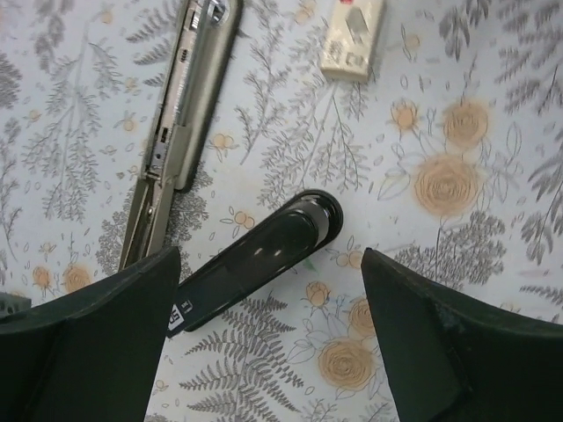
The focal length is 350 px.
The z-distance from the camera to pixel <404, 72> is 22.9 centimetres.
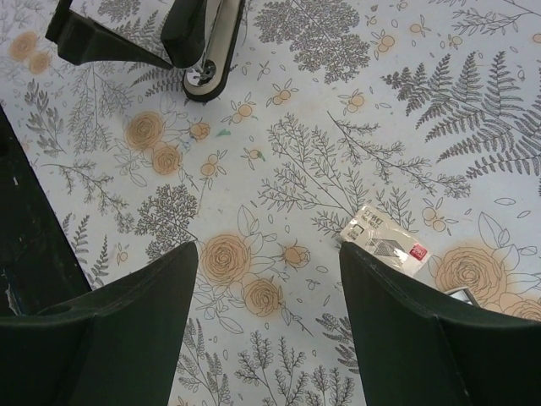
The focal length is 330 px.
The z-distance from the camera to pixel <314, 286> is 23.7 centimetres.
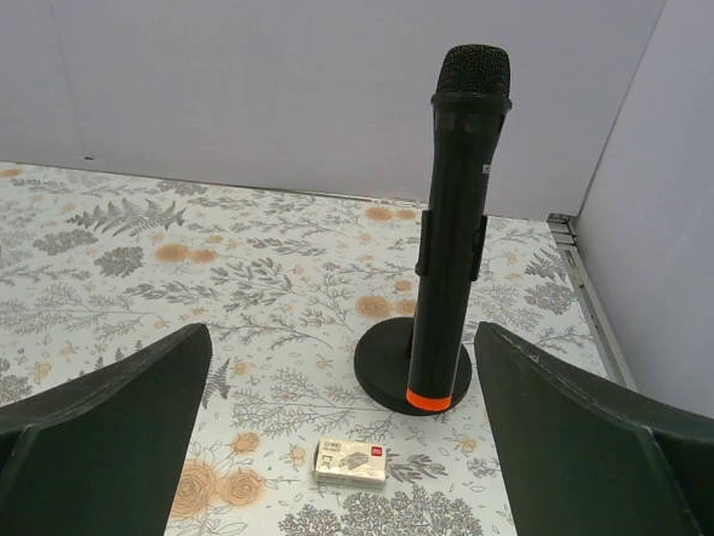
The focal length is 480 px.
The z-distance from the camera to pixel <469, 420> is 42.8 centimetres.
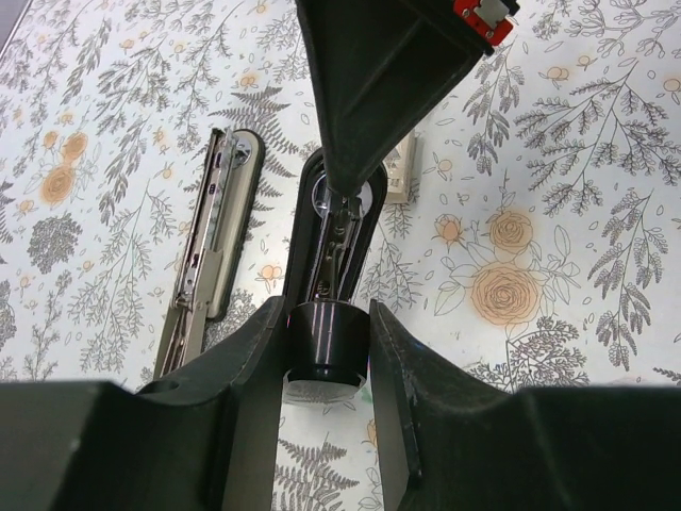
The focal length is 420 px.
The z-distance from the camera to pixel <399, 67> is 15.1 centimetres.
